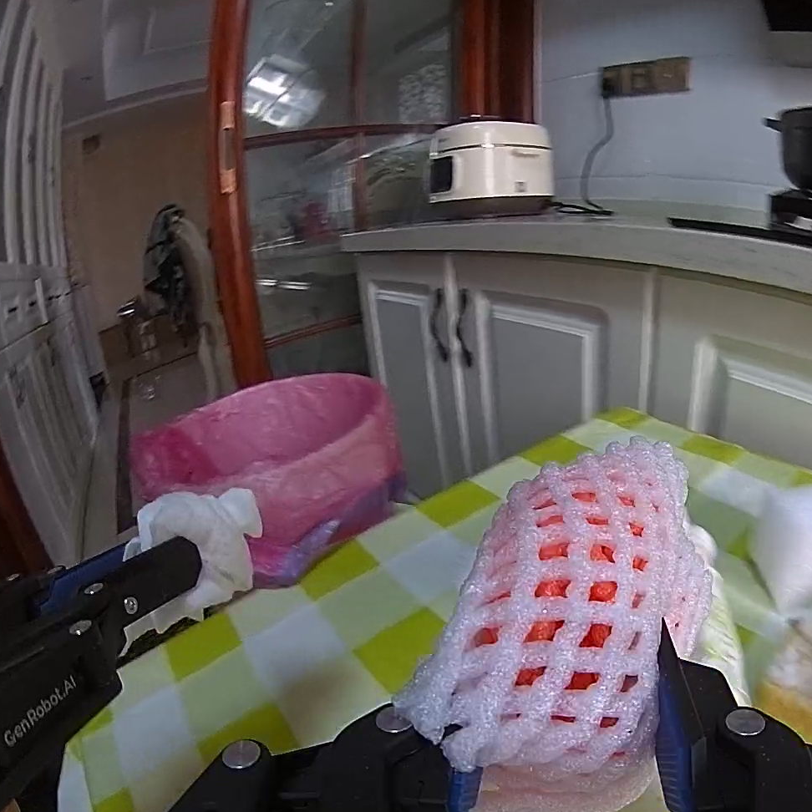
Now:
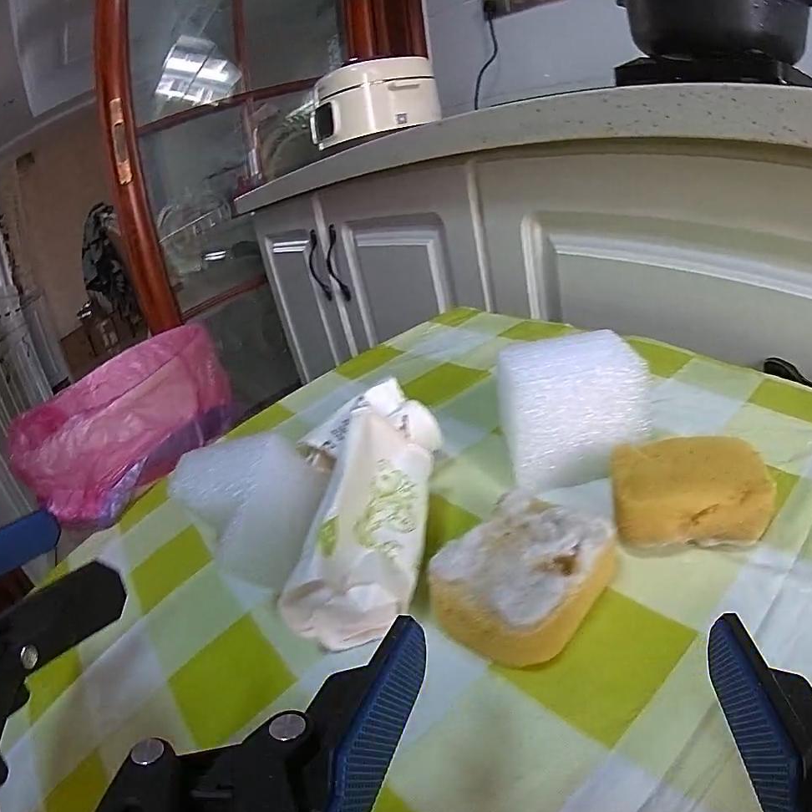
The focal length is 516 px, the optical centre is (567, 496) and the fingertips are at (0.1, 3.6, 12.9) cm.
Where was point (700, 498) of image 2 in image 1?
out of view
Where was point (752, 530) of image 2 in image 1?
out of view
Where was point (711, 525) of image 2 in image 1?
out of view
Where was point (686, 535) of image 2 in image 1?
out of view
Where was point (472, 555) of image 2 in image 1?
[797, 667]
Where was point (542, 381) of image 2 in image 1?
out of view
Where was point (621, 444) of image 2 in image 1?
out of view
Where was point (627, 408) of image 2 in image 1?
out of view
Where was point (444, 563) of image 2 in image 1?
[780, 673]
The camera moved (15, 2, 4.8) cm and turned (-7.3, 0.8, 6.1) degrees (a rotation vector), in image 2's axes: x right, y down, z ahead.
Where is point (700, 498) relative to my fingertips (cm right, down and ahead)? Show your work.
Same point in image 1: out of view, so can't triangulate
Estimated depth ≈ 19.6 cm
Right of the camera = (x − centre x) × depth / focal length = (700 − 567) × 19.6 / 516 = 5.1 cm
Down from the camera = (y − centre y) × depth / focal length = (498 − 496) × 19.6 / 516 = 0.1 cm
Offset = (right, down, depth) − fingertips = (5.1, 0.1, 19.6) − (0.1, 3.6, 12.9) = (5.0, -3.5, 6.7) cm
Between the fingers? no
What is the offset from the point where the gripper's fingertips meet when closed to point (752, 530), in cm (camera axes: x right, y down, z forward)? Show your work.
Same point in image 1: out of view, so can't triangulate
Estimated depth ≈ 20.3 cm
Right of the camera ≈ 7.6 cm
Down from the camera ≈ 1.4 cm
Offset = (right, down, depth) − fingertips = (7.6, 1.4, 20.3) − (0.1, 3.6, 12.9) = (7.5, -2.2, 7.4) cm
Between the fingers? no
